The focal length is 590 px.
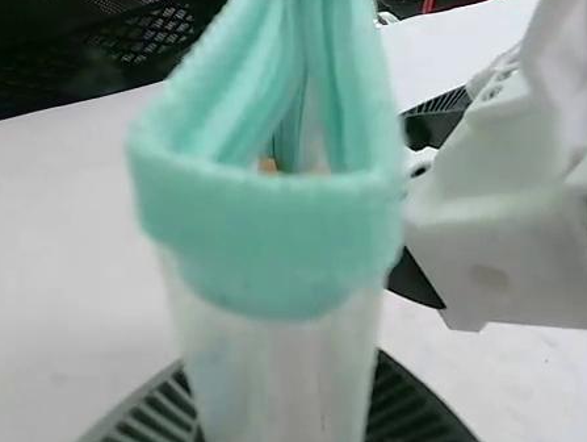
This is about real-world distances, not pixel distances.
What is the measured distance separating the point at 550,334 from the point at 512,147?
0.673 feet

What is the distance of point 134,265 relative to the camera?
341mm

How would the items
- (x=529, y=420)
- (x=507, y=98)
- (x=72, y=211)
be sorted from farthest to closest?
(x=72, y=211) → (x=529, y=420) → (x=507, y=98)

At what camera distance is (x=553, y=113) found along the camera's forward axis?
119 mm

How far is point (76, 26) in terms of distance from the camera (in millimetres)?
659

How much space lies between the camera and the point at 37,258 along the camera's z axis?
0.346 metres

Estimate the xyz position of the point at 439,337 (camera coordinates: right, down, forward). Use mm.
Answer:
(74, 59, 299)

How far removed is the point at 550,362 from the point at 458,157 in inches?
7.51

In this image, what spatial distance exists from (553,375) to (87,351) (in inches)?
8.95

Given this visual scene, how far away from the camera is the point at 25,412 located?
273mm

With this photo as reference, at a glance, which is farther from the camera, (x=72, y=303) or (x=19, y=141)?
(x=19, y=141)

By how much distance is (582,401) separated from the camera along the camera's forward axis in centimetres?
27.2

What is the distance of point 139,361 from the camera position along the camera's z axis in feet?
0.959

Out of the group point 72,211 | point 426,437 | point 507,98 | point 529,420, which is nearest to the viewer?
point 426,437

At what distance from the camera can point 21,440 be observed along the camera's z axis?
0.263 m

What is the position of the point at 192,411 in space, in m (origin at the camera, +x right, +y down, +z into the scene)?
(-0.017, 0.032, 0.099)

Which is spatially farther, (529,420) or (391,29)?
(391,29)

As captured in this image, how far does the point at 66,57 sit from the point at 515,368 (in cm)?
59.0

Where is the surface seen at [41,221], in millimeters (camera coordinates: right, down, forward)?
(-157, 0, 370)

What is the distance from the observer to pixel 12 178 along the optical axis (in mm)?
403

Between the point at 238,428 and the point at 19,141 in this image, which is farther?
the point at 19,141

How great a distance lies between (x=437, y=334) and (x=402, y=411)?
0.209m

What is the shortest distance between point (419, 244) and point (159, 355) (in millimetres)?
188
